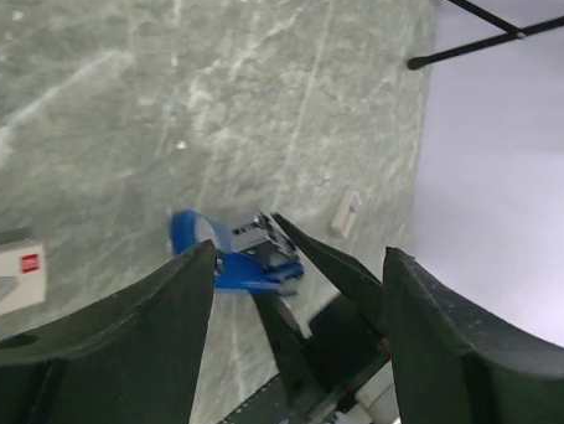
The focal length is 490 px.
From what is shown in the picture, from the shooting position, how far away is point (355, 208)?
62.4cm

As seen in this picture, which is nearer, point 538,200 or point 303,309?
point 303,309

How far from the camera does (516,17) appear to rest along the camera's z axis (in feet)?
2.46

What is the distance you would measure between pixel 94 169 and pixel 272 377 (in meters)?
0.33

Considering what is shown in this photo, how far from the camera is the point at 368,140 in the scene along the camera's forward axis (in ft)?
2.04

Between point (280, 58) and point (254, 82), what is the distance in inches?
1.65

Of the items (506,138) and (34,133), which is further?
(506,138)

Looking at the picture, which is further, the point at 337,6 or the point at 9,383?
the point at 337,6

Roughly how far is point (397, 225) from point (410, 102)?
20.1 cm

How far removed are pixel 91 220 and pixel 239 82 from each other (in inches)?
6.17

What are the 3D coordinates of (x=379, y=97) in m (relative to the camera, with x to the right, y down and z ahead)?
(0.128, -0.150, 0.624)

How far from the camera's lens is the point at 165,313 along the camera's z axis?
0.343 feet

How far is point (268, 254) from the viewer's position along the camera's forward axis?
0.28m

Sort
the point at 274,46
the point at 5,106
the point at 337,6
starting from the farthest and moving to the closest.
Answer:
the point at 337,6, the point at 274,46, the point at 5,106

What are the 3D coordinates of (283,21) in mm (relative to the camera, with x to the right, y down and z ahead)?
(1, -161, 407)

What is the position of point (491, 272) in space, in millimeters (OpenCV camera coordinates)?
(378, 109, 852)

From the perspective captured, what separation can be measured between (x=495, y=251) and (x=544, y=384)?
2.862 ft

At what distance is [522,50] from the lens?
2.469 feet

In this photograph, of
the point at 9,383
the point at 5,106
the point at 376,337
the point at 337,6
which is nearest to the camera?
the point at 9,383

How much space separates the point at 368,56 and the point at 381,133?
119 millimetres

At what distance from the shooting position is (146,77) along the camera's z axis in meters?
0.30

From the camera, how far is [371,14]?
0.55 meters

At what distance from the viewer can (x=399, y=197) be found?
78.3 cm
